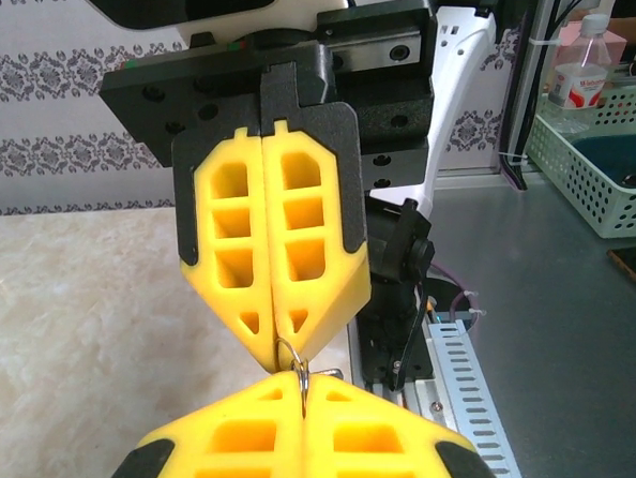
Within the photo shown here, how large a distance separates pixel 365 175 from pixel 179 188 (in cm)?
7.5

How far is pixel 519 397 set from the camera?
40.1 centimetres

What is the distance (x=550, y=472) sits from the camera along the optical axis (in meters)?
0.348

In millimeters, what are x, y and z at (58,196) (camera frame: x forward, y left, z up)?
(758, 482, 79)

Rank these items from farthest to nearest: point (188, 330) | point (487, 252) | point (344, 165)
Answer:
point (487, 252)
point (188, 330)
point (344, 165)

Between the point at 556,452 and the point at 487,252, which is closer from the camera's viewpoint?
the point at 556,452

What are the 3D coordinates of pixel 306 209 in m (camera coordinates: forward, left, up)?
(0.112, 0.003, 0.008)

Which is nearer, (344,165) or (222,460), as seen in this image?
(222,460)

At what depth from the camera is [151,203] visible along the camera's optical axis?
2.522 feet

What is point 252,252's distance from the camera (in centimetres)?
11.0

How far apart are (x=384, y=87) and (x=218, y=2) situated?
0.190 ft

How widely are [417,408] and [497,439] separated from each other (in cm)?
7.1

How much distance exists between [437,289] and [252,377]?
0.243 metres

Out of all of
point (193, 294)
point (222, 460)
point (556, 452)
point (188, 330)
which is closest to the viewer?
point (222, 460)

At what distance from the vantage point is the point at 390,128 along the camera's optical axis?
147 millimetres

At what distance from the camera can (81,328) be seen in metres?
0.490

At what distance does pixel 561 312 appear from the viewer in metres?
0.480

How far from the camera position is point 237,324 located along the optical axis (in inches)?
4.26

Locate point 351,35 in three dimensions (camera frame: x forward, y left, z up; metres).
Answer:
(0.126, -0.010, 0.060)

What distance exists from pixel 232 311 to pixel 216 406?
0.036 meters

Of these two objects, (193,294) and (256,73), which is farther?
(193,294)

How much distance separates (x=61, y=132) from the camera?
0.686m

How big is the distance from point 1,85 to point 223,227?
0.742 metres
